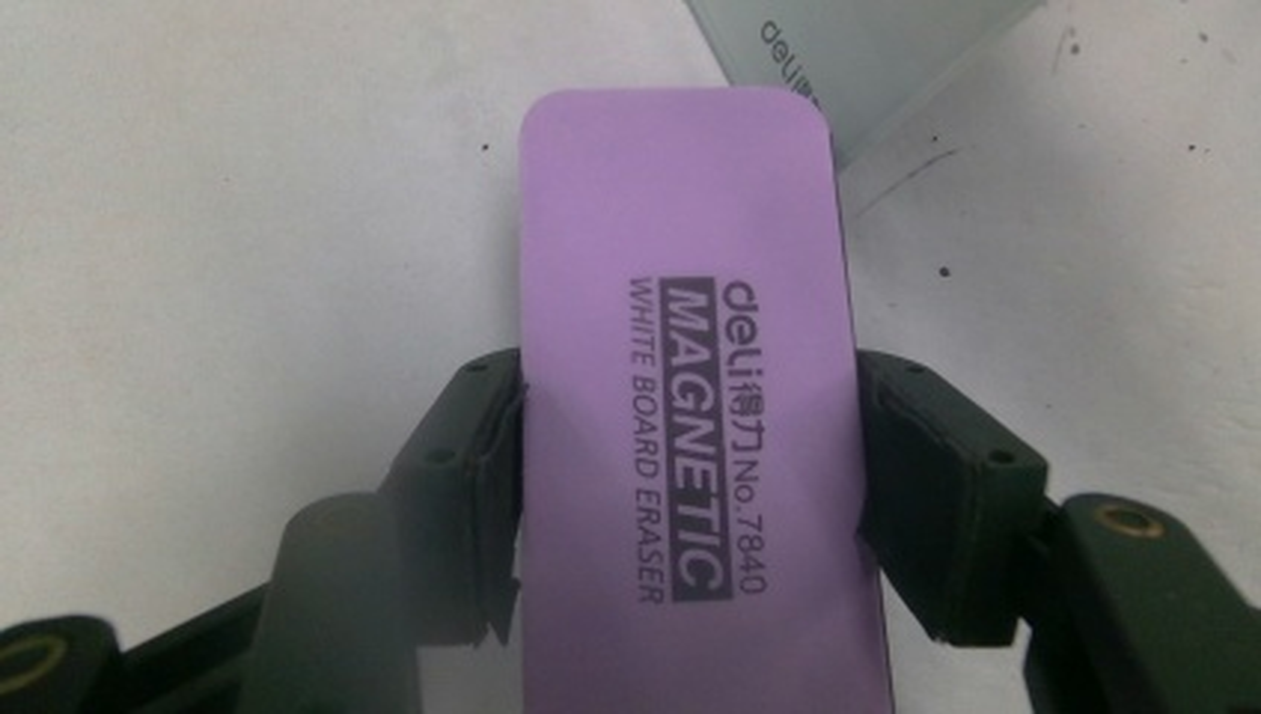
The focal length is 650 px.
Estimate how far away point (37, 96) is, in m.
0.127
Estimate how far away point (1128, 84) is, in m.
0.144
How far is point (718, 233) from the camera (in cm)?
8.7
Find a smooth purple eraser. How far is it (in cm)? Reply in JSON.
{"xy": [703, 587], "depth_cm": 8.1}
